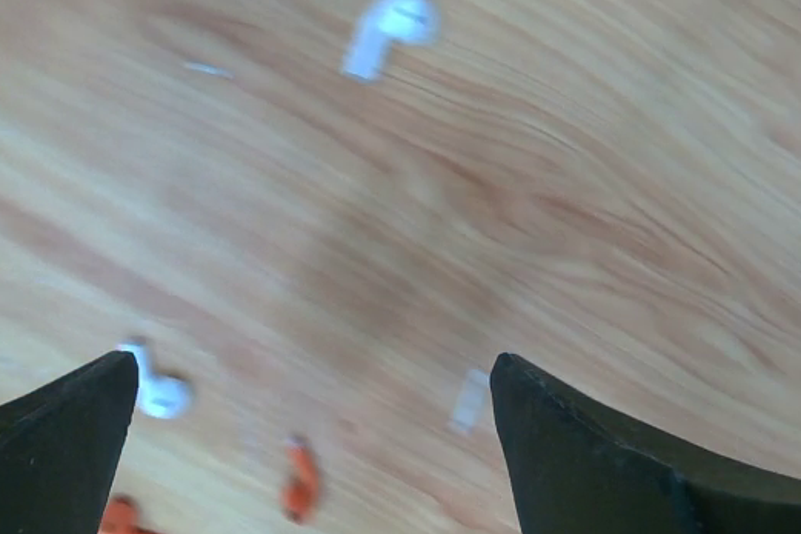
I need to line up with the pale earbud near (402, 17). How far sideways (mm)? Just the number. Use signs: + is right.
28
how far till the fingertips are even with the pale earbud near (402, 17)
I need it in mm. Just the number.
116
